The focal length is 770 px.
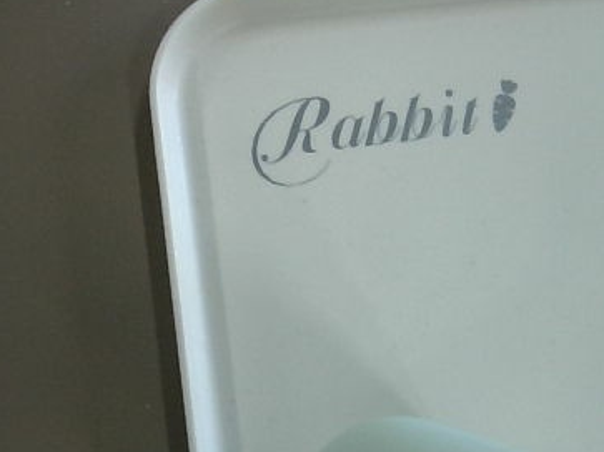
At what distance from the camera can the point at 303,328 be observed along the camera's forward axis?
239 millimetres

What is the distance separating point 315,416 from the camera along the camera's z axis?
23.7cm

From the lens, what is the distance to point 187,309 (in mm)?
229

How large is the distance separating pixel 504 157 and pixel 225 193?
0.296 feet

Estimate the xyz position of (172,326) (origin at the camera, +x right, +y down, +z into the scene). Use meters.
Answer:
(-0.040, 0.031, 0.235)

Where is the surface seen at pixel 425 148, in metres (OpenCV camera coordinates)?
(0.039, -0.025, 0.249)

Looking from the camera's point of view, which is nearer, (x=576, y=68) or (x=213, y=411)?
(x=213, y=411)

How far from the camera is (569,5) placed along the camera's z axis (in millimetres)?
259

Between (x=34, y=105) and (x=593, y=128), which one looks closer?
(x=34, y=105)

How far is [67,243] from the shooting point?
23.4 centimetres

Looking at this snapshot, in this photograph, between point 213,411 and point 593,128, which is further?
point 593,128

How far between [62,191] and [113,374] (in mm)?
58

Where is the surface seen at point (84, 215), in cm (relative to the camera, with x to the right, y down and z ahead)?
(-6.7, -0.3, 23.5)

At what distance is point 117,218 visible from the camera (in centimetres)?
23.6

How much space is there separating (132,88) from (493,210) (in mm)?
121

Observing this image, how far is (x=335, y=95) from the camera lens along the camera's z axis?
246 mm

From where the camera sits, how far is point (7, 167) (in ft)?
0.766

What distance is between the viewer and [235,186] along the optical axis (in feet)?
0.787

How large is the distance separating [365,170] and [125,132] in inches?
3.01

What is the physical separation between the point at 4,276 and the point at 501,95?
0.548 feet

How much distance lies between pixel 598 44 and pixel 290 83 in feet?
0.336
